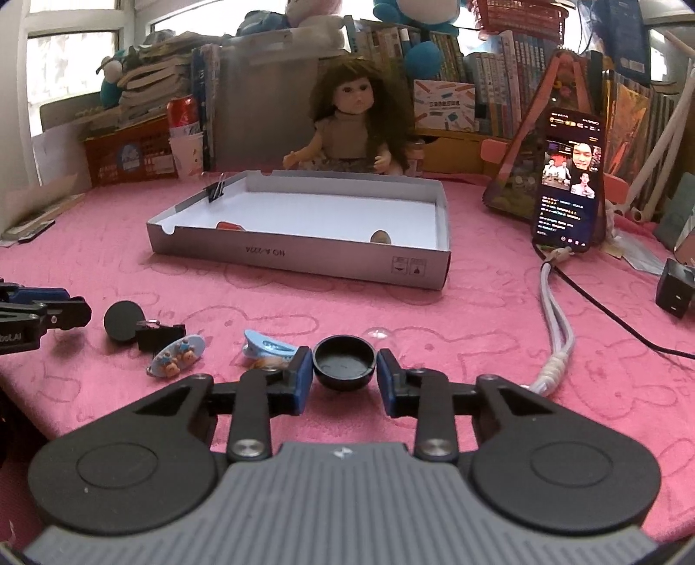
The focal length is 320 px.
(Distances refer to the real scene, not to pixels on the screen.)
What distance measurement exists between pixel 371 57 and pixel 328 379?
0.640 metres

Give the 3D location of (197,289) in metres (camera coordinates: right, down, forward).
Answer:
(-0.124, 0.010, 0.255)

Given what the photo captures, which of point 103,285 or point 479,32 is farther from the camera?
point 479,32

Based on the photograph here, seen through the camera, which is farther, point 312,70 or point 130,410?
point 312,70

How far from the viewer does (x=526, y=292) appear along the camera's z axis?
25.2 cm

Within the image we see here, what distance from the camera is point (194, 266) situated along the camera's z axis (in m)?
0.287

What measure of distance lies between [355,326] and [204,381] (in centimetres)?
14.3

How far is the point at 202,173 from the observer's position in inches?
24.90

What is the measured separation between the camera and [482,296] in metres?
0.248

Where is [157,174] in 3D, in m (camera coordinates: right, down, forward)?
(-0.454, -0.249, 0.663)

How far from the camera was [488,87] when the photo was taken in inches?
19.34

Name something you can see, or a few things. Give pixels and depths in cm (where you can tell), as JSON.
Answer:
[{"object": "deeper black cap", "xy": [344, 359], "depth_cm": 15.9}, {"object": "pale blue hair clip", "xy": [265, 348], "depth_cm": 18.2}, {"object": "clear dome", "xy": [379, 334]}]

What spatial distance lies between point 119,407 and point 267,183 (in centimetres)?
40.3

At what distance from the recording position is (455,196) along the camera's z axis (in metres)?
0.477

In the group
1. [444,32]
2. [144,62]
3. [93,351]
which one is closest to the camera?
[93,351]

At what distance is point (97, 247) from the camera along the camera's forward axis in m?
0.340

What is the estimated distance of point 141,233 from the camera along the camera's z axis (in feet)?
1.204

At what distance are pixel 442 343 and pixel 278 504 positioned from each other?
179 mm
